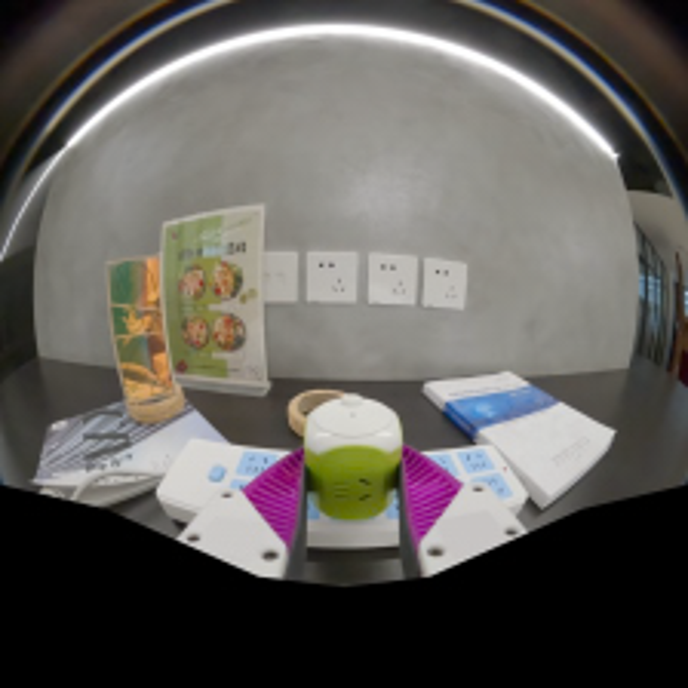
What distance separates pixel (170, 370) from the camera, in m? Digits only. 0.319
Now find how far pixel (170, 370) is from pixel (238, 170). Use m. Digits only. 0.368
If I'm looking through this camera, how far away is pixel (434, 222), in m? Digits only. 0.433
